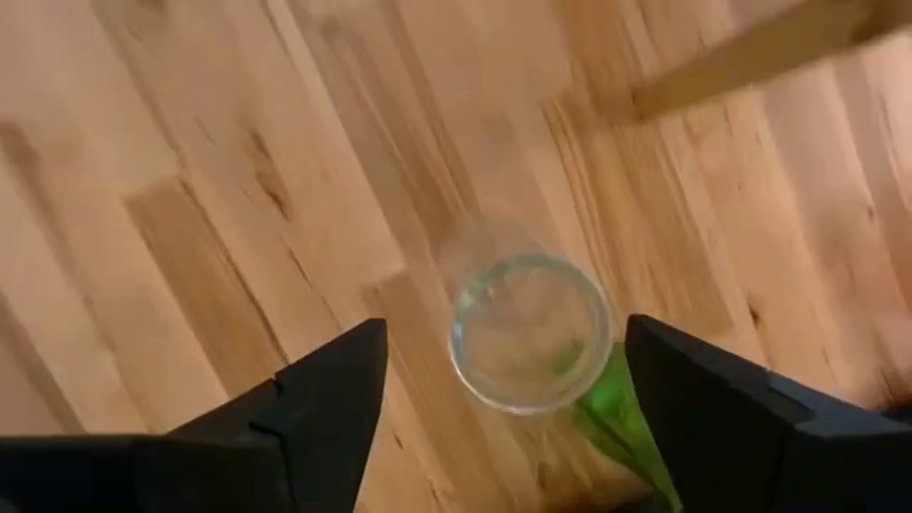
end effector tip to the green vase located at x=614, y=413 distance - 206 millimeters
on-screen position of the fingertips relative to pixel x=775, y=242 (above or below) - below
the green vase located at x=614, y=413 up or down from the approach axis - down
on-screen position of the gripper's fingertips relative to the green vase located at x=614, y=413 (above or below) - above
